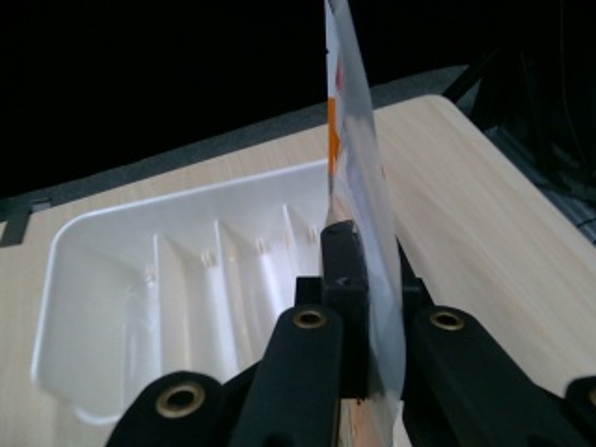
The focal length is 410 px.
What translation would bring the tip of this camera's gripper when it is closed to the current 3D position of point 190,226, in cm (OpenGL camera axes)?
(-10.2, 0.6, -22.8)

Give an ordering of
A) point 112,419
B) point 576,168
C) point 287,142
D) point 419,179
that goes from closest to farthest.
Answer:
point 112,419
point 419,179
point 287,142
point 576,168

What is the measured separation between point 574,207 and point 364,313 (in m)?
1.387

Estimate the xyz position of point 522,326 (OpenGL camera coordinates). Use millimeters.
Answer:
(183, -84, -321)

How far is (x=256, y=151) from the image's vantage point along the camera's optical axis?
18.46 inches

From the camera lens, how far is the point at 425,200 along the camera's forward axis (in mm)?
407

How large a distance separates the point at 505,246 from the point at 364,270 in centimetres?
33.2

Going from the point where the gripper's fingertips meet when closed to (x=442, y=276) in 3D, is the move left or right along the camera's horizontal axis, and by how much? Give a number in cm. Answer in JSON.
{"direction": "right", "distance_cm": 11.5}

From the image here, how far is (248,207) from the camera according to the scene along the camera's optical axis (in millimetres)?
338

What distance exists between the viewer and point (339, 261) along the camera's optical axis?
0.299 ft

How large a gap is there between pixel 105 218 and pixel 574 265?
0.397 metres

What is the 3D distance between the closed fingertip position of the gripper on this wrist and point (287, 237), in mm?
251

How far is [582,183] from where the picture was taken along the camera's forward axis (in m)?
1.222

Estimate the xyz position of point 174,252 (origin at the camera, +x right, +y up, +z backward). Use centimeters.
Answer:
(-10.7, -2.5, -35.6)

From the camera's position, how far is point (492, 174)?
0.419 m

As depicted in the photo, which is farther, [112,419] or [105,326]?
[105,326]

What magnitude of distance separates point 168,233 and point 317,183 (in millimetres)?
131

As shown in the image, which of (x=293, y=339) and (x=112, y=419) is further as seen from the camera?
(x=112, y=419)

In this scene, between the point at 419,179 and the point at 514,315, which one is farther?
the point at 419,179

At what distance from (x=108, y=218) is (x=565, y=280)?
0.382 metres

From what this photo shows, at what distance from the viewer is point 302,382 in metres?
0.058

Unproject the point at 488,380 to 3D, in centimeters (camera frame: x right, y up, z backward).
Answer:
(2.7, -2.2, -5.6)

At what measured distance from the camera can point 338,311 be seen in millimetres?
81

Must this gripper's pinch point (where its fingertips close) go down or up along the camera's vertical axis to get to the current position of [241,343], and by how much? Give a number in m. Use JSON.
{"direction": "down", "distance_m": 0.090}

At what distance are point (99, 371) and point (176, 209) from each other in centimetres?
12.9

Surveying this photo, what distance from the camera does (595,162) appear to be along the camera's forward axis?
116.3cm

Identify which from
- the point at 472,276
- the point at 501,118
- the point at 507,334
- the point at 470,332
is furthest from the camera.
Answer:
the point at 501,118
